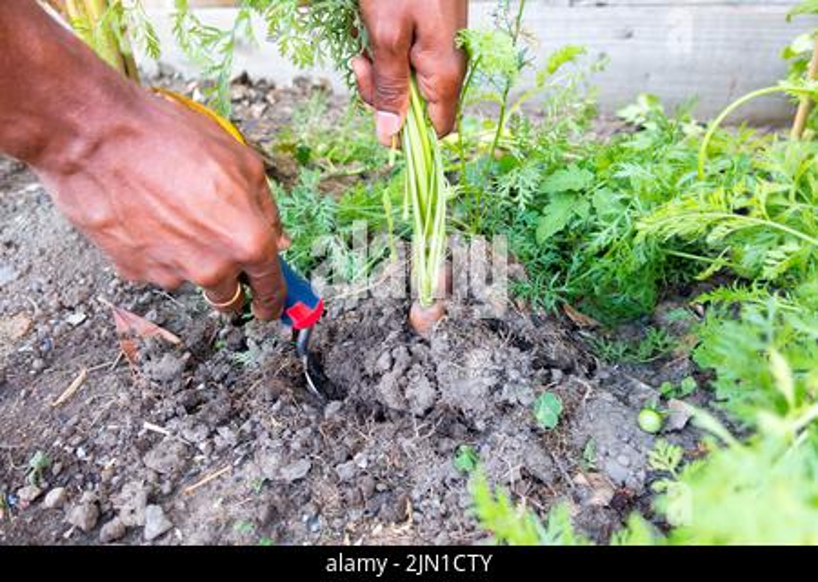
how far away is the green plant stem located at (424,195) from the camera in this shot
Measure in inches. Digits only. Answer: 25.0
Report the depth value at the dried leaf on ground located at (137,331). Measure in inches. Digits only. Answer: 26.9
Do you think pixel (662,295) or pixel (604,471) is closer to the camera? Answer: pixel (604,471)
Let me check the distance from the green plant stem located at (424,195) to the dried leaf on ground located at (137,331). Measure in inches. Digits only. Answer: 8.1
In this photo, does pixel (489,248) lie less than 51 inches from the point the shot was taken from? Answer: yep
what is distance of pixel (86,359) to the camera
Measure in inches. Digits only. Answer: 26.7
